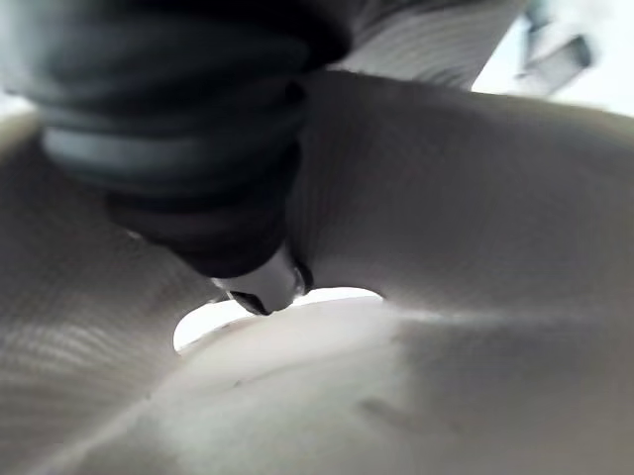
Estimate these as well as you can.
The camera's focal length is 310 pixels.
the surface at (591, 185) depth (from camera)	9 cm
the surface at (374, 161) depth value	8 cm
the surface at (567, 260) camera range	10 cm
